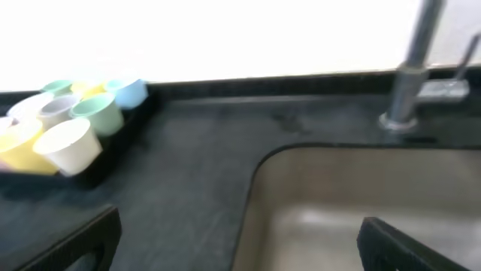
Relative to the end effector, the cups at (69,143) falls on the left.
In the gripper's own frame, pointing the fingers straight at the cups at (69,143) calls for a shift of 9.8 inches to the left and 3.8 inches down.
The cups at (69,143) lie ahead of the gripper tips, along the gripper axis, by 9.1 inches.
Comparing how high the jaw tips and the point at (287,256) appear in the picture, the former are higher.
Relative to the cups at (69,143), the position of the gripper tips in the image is lower.
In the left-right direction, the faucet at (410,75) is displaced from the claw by 8.9 inches to the right.
